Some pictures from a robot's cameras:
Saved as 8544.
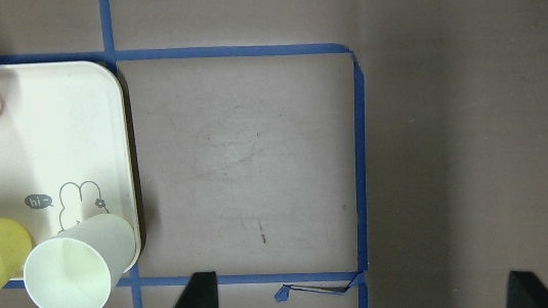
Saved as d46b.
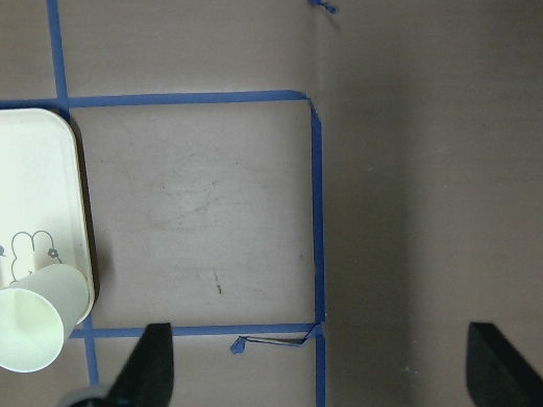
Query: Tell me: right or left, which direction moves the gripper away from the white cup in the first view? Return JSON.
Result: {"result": "right"}
